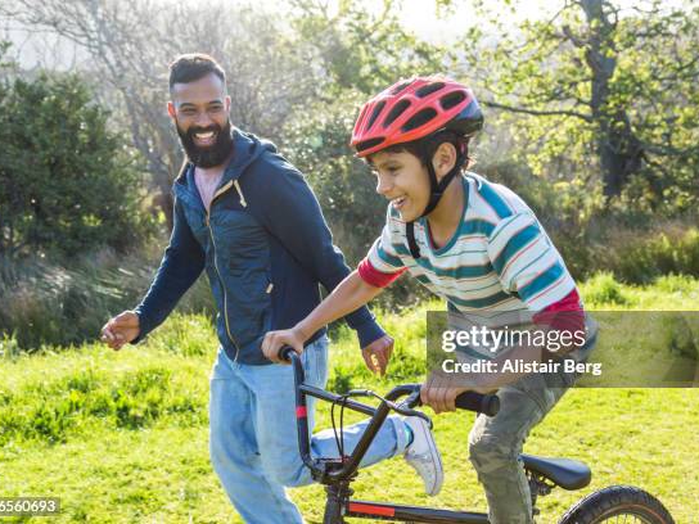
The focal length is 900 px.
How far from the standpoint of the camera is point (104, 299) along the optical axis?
10.5 meters

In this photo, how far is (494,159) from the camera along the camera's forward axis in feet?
49.3

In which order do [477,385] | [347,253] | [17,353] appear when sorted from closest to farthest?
[477,385], [17,353], [347,253]

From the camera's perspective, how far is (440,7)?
16114mm

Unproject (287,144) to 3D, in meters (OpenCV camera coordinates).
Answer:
(-0.96, -1.81, 13.84)

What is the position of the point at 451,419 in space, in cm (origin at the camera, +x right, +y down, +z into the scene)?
(69, 107, 609)

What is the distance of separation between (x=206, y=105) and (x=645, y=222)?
38.7ft

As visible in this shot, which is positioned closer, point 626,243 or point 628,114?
point 626,243

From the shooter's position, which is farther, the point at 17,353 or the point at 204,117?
the point at 17,353

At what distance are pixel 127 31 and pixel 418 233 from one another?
14.5 m

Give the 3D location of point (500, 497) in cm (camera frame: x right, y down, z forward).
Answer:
(50, 78, 295)

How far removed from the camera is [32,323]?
9.96m

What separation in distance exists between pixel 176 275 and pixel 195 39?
12.5 m

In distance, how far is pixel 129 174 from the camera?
1293cm

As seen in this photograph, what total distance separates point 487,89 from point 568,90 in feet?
4.68

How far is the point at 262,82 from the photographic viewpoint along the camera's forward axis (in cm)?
1541

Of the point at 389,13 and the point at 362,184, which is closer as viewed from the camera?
the point at 362,184

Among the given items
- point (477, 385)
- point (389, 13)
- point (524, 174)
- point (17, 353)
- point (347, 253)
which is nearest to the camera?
point (477, 385)

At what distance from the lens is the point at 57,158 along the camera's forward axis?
1242 cm

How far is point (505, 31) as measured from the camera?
1560 cm

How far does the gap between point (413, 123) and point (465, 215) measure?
330 millimetres

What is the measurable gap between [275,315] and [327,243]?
0.35 metres

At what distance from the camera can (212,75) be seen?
12.2ft
